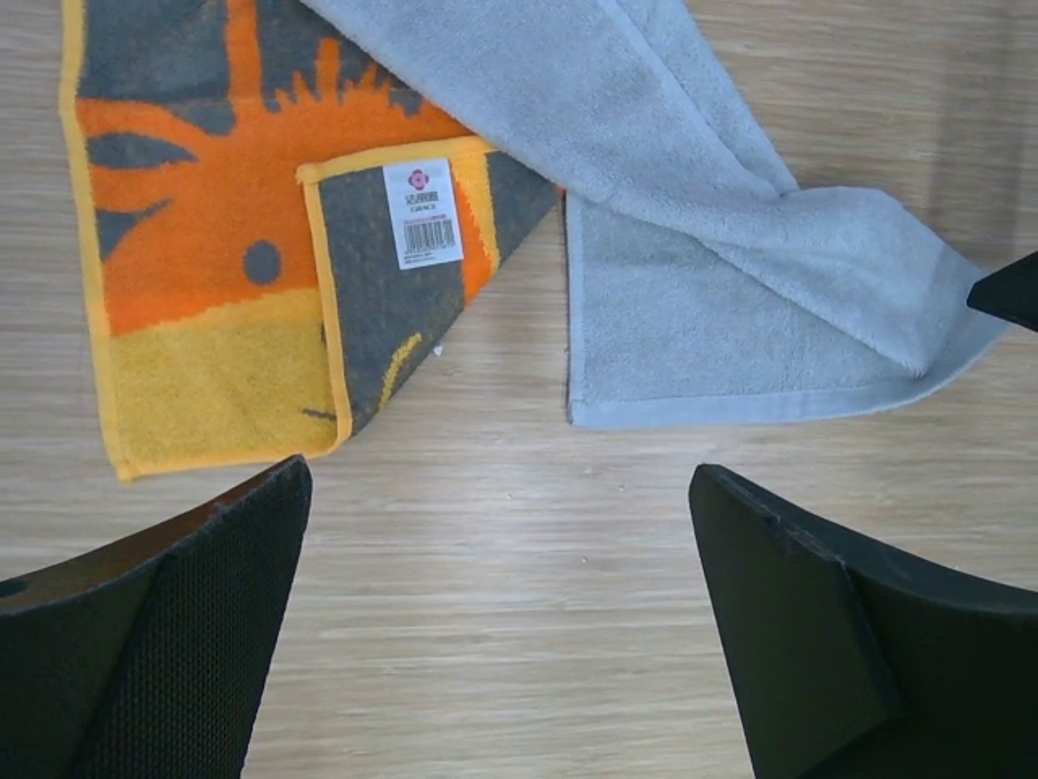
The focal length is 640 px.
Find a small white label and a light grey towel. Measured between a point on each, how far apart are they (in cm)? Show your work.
Small white label: at (424, 210), depth: about 29.6 cm
Light grey towel: at (740, 296), depth: about 32.6 cm
Offset in the image plane: about 16.1 cm
Depth offset = 32.6 - 29.6 = 3.0 cm
Total distance = sqrt(offset in the image plane^2 + depth offset^2) = sqrt(16.1^2 + 3.0^2) = 16.4 cm
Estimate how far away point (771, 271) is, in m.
0.313
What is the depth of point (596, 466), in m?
0.330
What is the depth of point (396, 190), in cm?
29.4
